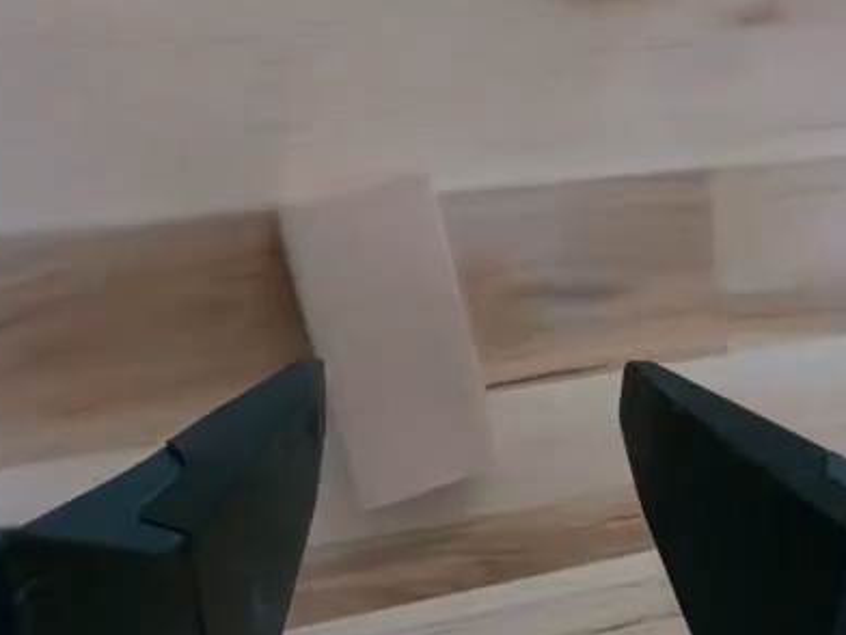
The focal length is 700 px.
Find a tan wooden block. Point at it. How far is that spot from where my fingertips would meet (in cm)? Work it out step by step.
Where the fingertips would meet: pixel (485, 396), depth ≈ 11.0 cm
Tan wooden block: pixel (383, 338), depth ≈ 13.8 cm
Ahead = object depth − fingertip depth = 13.8 − 11.0 = 2.8 cm
Right of the fingertips ≈ -1.8 cm
Down from the fingertips ≈ -0.6 cm
Straight-line distance = √(ahead² + right² + down²) = √(2.8² + (-1.8)² + (-0.6)²) = 3.4 cm
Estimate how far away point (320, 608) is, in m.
0.146
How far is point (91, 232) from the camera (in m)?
0.130
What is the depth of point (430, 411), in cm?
14.1
